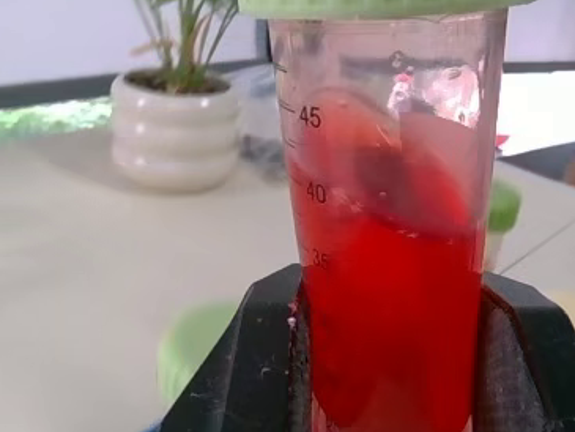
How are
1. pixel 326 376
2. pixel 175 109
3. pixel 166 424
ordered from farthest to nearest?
pixel 175 109, pixel 326 376, pixel 166 424

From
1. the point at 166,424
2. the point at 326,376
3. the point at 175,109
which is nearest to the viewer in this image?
the point at 166,424

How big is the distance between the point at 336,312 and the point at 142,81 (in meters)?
0.46

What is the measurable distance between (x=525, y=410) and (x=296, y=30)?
0.05 metres

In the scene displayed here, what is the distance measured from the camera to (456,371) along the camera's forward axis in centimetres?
8.4

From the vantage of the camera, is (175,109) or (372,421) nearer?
(372,421)

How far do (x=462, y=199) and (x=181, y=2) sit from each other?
41.9 cm

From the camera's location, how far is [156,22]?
468 millimetres

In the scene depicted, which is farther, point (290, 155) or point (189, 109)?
point (189, 109)

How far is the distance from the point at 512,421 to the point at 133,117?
0.44 m

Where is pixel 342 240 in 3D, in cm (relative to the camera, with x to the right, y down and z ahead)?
(0.7, 0.3, 7.9)

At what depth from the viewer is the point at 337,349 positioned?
85mm

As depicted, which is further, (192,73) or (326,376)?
(192,73)

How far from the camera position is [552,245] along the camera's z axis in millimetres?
504

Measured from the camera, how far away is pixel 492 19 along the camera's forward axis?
0.235 feet

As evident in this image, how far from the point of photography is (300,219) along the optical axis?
0.08 metres

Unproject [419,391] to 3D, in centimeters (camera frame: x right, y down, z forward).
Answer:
(1.8, 2.4, 8.3)

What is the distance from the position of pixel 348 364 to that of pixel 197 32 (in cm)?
43.9

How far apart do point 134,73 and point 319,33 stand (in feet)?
1.53

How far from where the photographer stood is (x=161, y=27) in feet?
1.55

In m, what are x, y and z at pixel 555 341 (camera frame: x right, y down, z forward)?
(0.032, 0.015, 0.071)

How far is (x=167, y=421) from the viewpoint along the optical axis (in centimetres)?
6.6

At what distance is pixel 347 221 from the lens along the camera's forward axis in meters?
0.08
